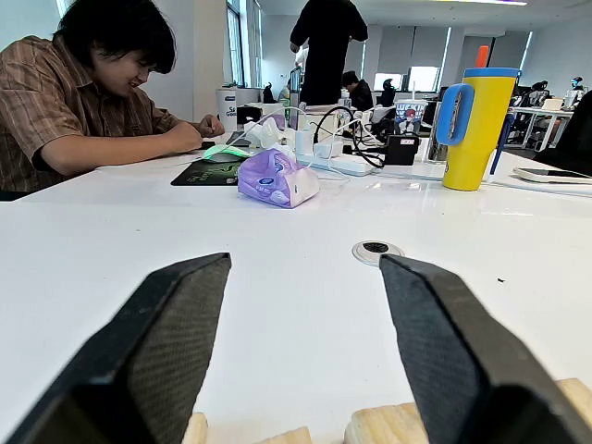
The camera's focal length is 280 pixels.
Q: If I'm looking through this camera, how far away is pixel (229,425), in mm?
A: 154 mm
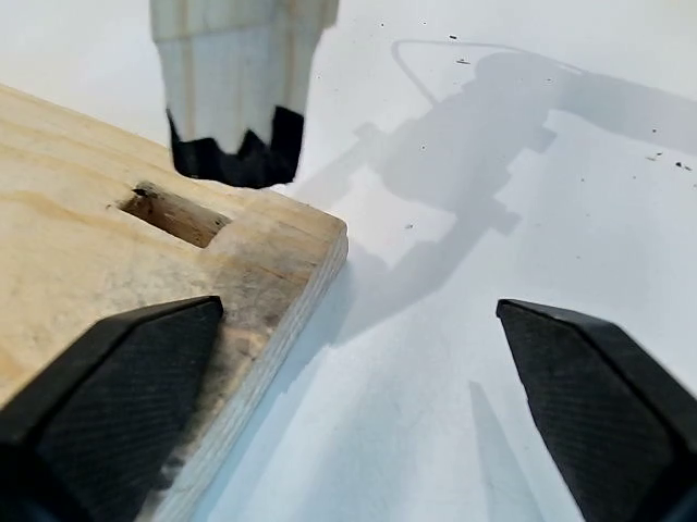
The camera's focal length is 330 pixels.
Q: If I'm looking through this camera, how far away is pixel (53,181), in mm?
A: 121 mm
